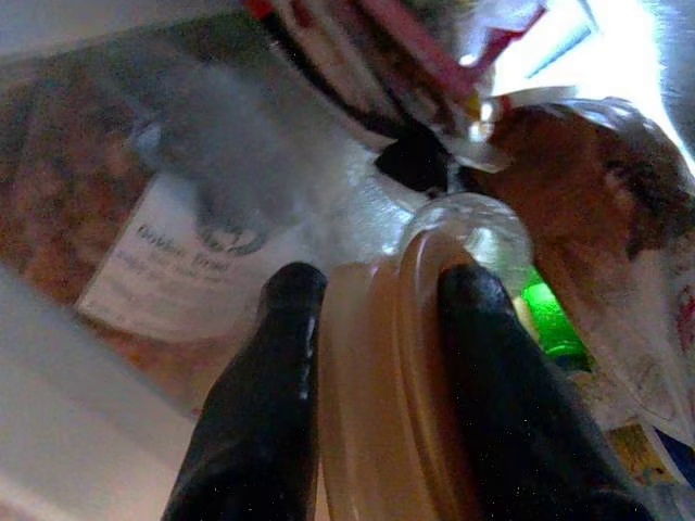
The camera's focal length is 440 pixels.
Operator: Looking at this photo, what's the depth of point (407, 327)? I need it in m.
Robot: It's 0.074 meters away.
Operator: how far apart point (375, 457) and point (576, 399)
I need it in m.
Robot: I'd say 0.030 meters.
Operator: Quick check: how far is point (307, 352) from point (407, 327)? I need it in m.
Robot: Close to 0.018 meters.
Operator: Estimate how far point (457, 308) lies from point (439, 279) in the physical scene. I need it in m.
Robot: I'd say 0.012 meters.
